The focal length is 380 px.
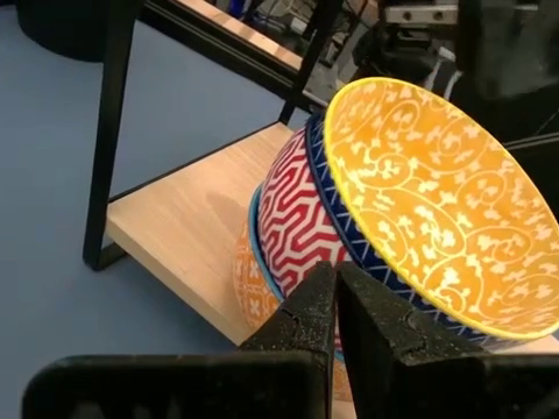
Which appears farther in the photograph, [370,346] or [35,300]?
[35,300]

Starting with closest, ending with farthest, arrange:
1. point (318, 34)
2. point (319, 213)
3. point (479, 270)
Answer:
point (319, 213) → point (479, 270) → point (318, 34)

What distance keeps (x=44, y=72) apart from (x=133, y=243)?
21.7 centimetres

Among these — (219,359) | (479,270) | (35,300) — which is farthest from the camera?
(35,300)

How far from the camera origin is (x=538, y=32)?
0.572 ft

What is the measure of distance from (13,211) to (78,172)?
5.1 cm

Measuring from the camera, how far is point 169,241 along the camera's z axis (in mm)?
201

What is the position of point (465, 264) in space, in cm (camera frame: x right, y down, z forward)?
(8.6, 2.6, 17.0)

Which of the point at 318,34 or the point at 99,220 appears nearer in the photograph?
the point at 99,220

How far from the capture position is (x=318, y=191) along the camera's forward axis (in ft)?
0.390

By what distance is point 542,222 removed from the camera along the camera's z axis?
0.535 ft

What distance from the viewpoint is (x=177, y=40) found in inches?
18.58

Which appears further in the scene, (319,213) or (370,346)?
(319,213)

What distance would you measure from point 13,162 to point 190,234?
5.15 inches

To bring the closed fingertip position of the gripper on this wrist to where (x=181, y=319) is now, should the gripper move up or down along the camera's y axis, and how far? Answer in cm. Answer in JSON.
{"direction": "down", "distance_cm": 4.4}

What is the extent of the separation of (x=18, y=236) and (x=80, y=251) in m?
0.032

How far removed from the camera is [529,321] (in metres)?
0.130

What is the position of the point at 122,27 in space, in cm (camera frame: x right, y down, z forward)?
(-5.6, -6.6, 13.9)

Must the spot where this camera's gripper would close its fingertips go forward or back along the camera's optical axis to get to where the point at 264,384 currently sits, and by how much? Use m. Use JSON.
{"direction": "back", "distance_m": 0.073}

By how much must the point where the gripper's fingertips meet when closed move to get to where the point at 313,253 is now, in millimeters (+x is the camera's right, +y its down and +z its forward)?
(-5, -6, 11)

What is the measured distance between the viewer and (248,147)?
0.968 feet

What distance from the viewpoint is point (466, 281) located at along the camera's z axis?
0.541ft

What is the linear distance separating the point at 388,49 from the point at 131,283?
0.228 m

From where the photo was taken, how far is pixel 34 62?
0.323 metres

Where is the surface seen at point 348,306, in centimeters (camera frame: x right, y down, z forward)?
(1.6, 2.2, 8.5)

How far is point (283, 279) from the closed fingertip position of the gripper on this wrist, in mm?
26

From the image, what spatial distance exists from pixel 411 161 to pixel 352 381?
0.427ft
